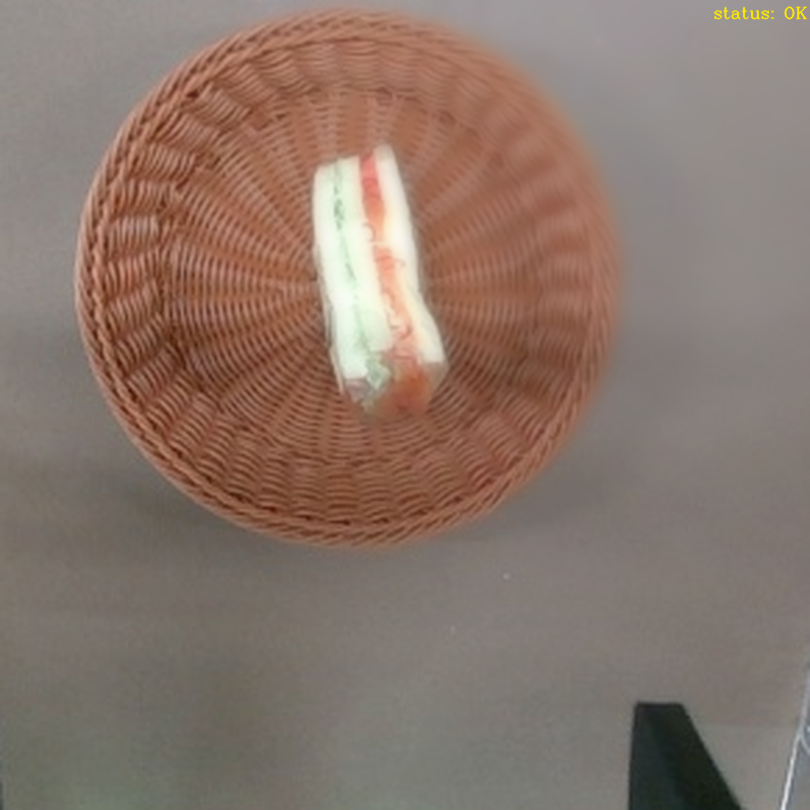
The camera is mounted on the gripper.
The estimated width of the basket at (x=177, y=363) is 29.3 centimeters.
